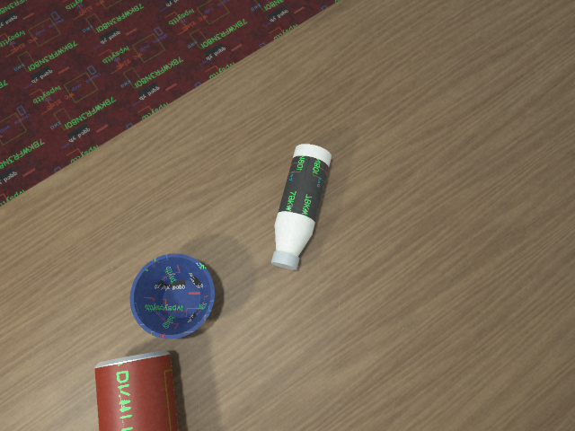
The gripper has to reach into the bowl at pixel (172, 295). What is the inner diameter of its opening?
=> 81 mm.
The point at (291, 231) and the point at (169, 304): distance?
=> 163 mm.
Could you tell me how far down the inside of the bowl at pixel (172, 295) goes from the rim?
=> 44 mm.
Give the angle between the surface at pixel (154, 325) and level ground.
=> 69°.
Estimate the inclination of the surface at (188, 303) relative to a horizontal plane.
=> 0°.
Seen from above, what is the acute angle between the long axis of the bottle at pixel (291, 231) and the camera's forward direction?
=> 14°.
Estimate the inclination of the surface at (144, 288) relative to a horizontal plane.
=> 68°.
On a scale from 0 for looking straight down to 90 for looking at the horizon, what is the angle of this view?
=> 15°.
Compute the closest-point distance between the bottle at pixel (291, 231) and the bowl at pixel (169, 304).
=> 69 mm.
